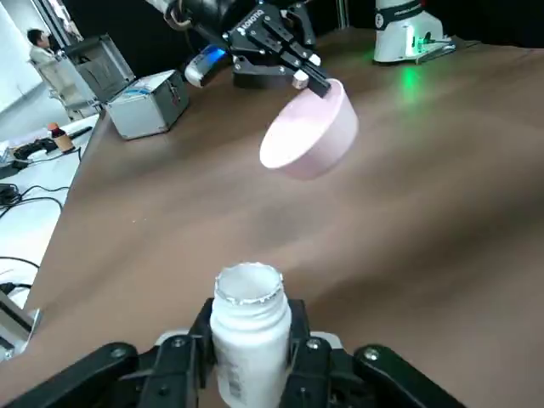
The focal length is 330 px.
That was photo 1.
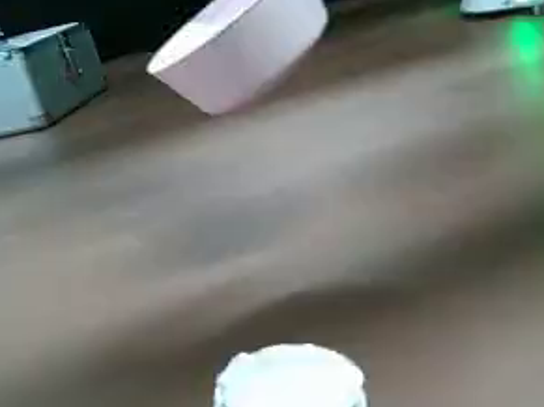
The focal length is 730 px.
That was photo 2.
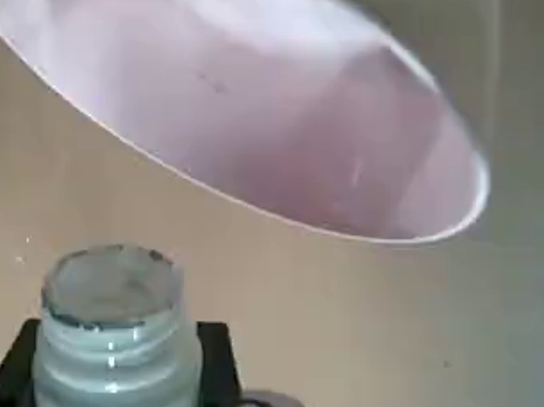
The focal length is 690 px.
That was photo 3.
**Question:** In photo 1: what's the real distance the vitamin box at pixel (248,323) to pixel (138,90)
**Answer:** 102.2 cm.

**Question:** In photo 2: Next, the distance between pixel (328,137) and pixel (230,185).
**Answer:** 12.5 cm.

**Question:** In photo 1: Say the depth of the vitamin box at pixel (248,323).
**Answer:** 11.9 cm.

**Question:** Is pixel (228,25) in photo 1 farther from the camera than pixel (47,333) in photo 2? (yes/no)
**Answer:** No.

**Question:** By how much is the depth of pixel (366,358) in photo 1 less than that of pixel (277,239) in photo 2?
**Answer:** 42.8 cm.

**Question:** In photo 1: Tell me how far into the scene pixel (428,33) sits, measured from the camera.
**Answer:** 92.8 cm.

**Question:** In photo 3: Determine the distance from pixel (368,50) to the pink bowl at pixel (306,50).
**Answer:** 2.0 cm.

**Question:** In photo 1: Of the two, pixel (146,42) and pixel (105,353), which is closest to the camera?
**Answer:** Pixel (105,353).

